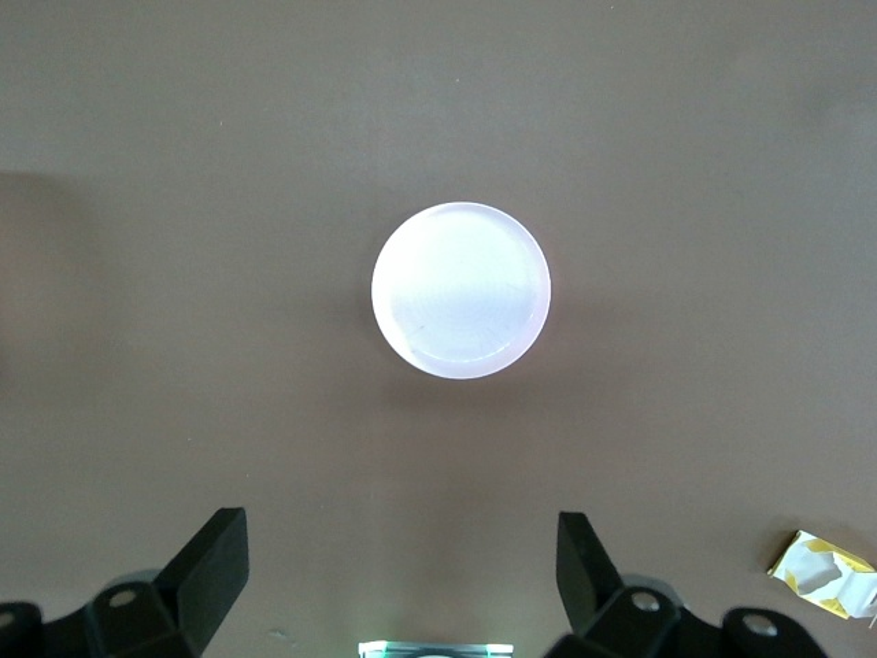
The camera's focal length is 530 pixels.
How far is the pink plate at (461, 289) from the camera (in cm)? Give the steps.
True size: about 18.6 cm
Edges: (372, 290), (551, 290)
Size in the image = 551 - 372 = 179 px
Distance from the camera = focal length * true size / size in the image = 530 * 18.6 / 179 = 55.1 cm
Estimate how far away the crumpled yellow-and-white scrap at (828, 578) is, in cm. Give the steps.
True size: about 7.4 cm
Edges: (815, 605), (843, 549)
Size in the image = sqrt((843 - 815)^2 + (605 - 549)^2) = 63 px
Distance from the camera = focal length * true size / size in the image = 530 * 7.4 / 63 = 62.3 cm
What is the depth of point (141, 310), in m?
0.58
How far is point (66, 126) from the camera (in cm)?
53.4
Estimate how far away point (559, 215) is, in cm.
54.7
